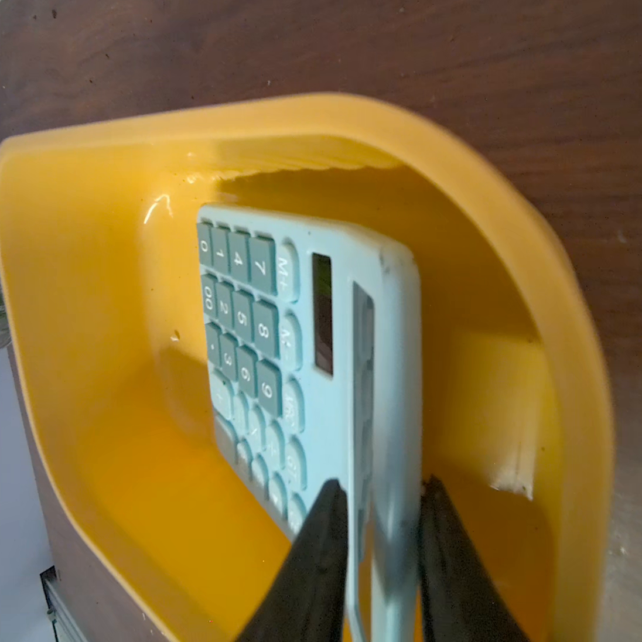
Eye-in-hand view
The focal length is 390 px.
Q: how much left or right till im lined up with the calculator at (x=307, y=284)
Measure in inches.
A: Left: 0.8 in.
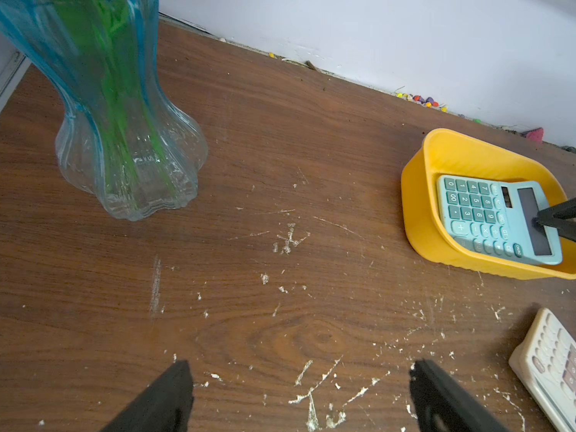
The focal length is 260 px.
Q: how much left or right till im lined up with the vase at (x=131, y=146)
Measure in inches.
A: Left: 4.9 in.
